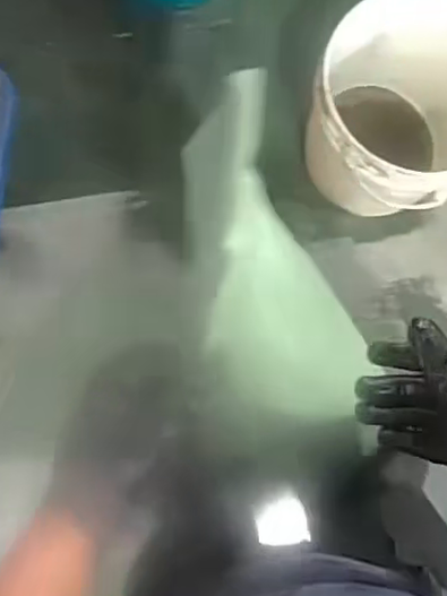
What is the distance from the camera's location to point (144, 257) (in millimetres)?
1380

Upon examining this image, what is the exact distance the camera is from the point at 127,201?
1.363 meters

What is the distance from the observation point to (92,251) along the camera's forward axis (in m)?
1.357

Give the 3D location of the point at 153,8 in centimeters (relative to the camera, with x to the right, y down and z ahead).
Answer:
(-13.3, -55.0, 135.6)

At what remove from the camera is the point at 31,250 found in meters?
1.352

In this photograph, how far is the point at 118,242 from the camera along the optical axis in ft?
4.469

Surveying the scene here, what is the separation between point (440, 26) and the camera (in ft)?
3.793

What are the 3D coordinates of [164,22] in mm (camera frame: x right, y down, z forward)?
(-112, -525, 1359)

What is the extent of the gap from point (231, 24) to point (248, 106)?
0.864 m

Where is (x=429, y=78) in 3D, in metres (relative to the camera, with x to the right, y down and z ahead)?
(0.353, -0.378, 1.222)

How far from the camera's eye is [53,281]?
135.4cm

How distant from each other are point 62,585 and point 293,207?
1.019m

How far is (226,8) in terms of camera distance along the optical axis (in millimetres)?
1408

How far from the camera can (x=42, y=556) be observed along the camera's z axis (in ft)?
1.529

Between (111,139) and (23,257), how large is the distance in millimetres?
291

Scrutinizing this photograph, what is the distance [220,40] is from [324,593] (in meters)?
1.206
